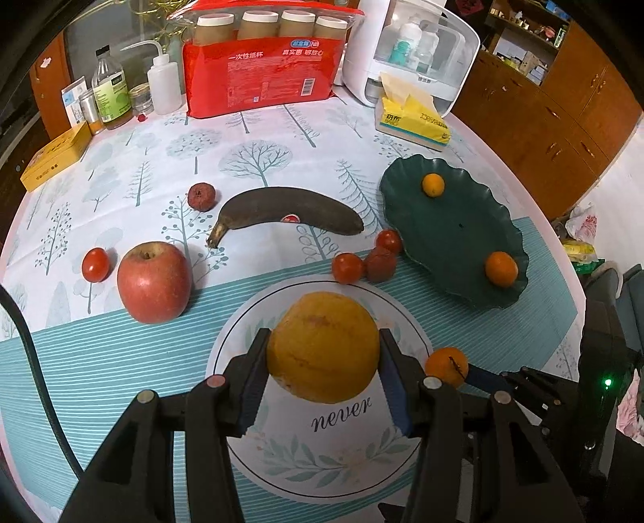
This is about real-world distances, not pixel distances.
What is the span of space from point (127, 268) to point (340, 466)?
222mm

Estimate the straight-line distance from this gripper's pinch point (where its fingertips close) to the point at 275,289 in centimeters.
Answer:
9.5

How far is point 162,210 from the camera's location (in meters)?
0.23

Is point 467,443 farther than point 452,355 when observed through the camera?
No

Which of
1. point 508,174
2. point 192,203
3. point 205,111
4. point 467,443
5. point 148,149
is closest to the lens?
point 467,443

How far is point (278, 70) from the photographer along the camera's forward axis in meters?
0.30

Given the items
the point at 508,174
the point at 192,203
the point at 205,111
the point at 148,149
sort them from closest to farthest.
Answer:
the point at 192,203 < the point at 148,149 < the point at 205,111 < the point at 508,174

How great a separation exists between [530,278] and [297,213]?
0.36 m

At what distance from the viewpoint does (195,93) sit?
0.28 metres

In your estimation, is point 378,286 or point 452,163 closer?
point 378,286

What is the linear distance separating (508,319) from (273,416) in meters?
0.29

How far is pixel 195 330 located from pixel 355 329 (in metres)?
0.15

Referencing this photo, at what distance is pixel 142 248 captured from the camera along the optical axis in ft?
0.51

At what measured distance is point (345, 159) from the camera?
0.32 metres

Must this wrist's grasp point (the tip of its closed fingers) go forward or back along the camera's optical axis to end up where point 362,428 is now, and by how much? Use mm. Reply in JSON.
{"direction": "forward", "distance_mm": 39}

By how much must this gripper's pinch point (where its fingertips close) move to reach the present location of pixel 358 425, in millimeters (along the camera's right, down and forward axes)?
(31, 88, 40)

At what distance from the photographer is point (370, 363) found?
0.10m

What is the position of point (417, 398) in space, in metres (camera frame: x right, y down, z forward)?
(0.032, 0.042, 0.070)

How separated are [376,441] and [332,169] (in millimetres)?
309

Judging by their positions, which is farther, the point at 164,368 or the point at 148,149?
the point at 148,149

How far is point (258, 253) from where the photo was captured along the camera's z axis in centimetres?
22.8

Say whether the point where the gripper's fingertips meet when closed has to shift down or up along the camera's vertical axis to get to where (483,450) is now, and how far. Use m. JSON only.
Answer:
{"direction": "down", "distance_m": 0.022}

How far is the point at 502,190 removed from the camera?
0.38 m

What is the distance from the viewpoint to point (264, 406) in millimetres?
167

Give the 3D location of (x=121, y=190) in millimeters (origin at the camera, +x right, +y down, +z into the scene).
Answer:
(-268, -111, 239)

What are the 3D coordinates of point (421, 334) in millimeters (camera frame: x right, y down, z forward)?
(96, 59, 216)

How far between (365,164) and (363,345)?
29.2cm
